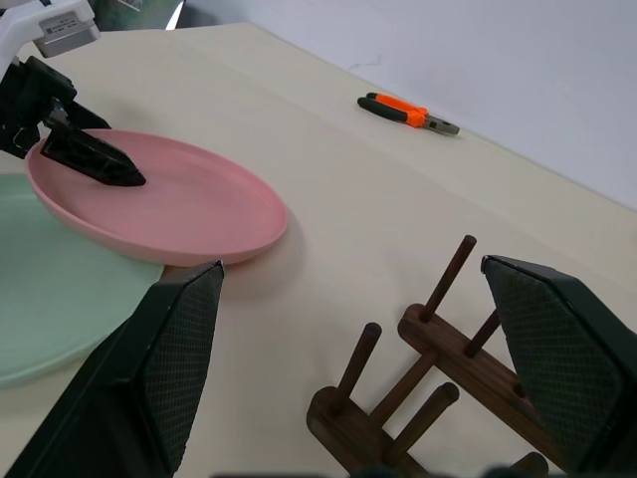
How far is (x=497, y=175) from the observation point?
52.0cm

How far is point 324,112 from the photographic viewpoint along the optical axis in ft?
1.84

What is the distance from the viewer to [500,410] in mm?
249

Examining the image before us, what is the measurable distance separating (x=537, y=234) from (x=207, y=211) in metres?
0.35

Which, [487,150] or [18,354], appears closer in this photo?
[18,354]

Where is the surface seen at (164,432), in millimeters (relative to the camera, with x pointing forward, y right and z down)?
(67, -26, 33)

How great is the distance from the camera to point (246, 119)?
488 millimetres

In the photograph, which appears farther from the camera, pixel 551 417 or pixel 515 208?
pixel 515 208

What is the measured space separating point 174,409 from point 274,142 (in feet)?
1.36

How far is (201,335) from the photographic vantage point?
0.09 metres

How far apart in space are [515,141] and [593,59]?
14.0 cm

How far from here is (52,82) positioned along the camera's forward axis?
10.54 inches

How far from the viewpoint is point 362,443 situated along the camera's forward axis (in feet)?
0.68

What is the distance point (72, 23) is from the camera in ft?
0.85

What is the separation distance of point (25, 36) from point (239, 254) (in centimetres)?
19.3

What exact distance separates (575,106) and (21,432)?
673 mm

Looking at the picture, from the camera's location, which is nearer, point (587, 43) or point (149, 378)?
point (149, 378)

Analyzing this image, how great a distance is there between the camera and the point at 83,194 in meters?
0.29

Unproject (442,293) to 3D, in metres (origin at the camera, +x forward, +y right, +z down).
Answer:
(0.271, 0.089, 0.038)

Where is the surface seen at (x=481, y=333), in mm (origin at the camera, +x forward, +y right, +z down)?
(260, 112, 63)

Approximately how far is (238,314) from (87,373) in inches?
8.25

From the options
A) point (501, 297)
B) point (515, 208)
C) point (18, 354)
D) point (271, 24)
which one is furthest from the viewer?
point (271, 24)

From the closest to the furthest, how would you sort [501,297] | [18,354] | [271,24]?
[501,297], [18,354], [271,24]
